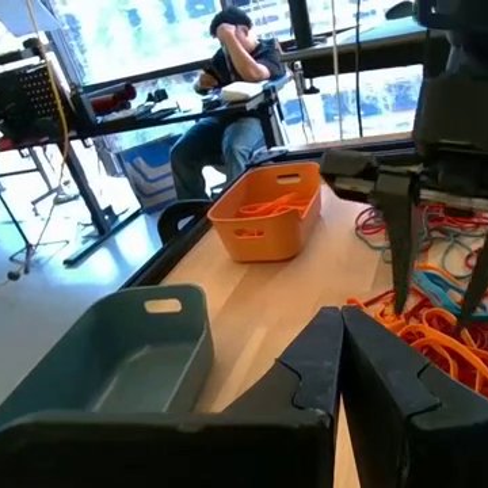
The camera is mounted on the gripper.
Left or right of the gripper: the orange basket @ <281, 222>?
Left for the orange basket @ <281, 222>.
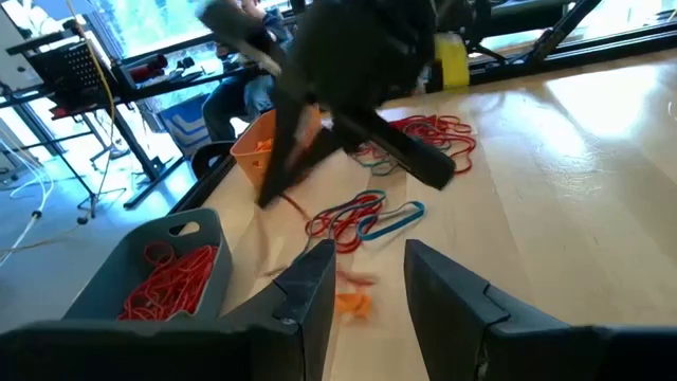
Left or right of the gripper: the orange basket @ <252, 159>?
Left for the orange basket @ <252, 159>.
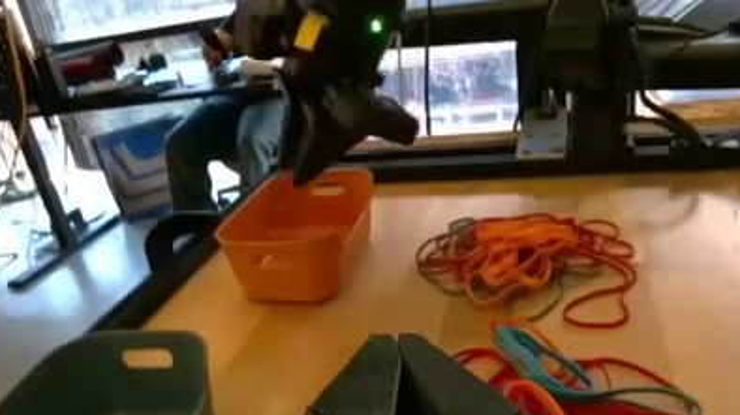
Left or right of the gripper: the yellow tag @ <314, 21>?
Left for the yellow tag @ <314, 21>.
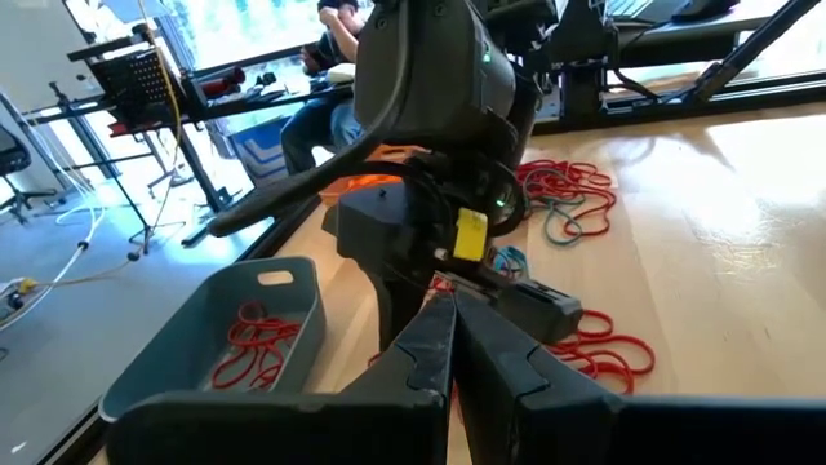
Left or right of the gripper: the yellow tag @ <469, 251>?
Right for the yellow tag @ <469, 251>.
